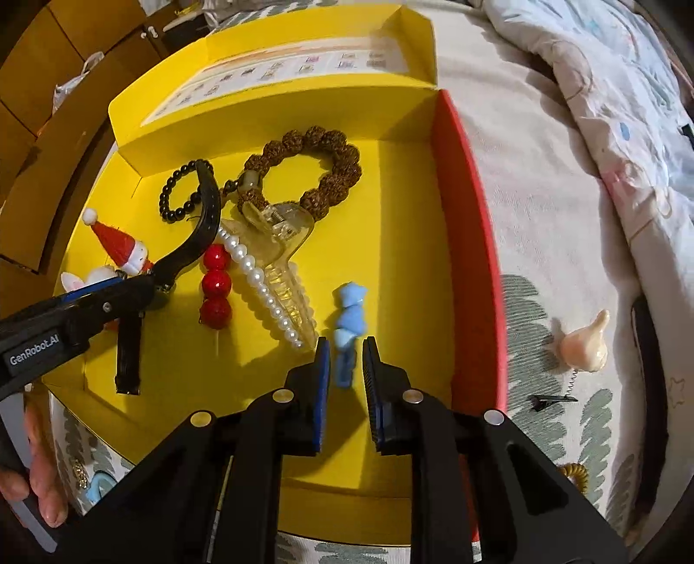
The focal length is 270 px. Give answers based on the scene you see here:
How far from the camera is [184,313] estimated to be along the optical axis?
165mm

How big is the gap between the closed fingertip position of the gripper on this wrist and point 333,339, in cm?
1.8

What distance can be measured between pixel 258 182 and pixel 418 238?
0.389 ft

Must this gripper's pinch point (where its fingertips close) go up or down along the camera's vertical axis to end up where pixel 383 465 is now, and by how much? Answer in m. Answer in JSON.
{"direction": "down", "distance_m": 0.064}

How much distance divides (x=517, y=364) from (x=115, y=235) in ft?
0.996

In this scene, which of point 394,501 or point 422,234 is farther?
point 422,234

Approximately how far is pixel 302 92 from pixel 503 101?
0.694 ft

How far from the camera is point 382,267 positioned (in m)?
0.158

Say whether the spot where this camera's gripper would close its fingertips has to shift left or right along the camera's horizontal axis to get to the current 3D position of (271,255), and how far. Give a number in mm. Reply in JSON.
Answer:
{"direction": "left", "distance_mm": 38}

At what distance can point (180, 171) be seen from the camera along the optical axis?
0.717 feet

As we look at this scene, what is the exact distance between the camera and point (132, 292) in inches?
4.74

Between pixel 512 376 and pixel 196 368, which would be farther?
pixel 196 368

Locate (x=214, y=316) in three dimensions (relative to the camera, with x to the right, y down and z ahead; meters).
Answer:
(-0.074, 0.021, 0.143)

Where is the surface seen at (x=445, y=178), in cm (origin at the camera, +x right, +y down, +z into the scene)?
(6.9, -6.7, 16.1)

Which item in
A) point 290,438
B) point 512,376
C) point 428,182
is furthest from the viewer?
point 428,182

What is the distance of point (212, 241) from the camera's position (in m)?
0.148

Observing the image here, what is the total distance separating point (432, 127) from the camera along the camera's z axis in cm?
18.2

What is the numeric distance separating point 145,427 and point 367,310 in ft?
0.618

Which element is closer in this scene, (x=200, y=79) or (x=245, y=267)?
(x=245, y=267)

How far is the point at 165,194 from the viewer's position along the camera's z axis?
209 millimetres

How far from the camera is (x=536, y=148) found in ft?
0.596

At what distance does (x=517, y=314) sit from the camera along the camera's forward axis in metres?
0.141

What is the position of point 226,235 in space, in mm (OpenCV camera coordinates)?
(-69, -26, 148)

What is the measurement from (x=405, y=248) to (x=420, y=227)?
0.020 m

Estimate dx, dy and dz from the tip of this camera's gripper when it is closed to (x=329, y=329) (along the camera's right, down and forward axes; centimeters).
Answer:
(-0.8, -0.8, 1.9)

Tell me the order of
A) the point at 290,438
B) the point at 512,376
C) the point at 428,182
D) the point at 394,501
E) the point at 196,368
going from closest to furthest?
the point at 290,438 → the point at 394,501 → the point at 512,376 → the point at 196,368 → the point at 428,182

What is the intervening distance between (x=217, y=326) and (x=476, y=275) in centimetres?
14.2
